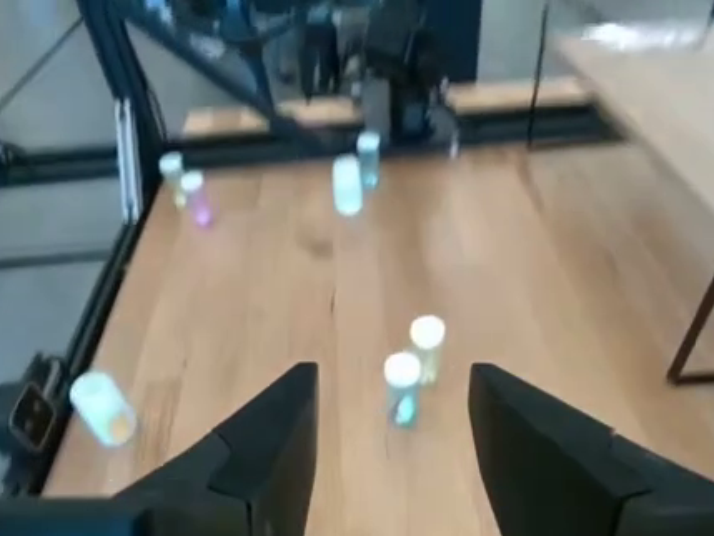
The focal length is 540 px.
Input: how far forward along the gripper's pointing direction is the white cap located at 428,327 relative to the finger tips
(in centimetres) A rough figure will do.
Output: I'd say 30 centimetres.
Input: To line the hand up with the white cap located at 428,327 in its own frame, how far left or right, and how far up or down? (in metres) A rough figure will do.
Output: It's 0.05 metres right and 0.12 metres down in the gripper's frame.
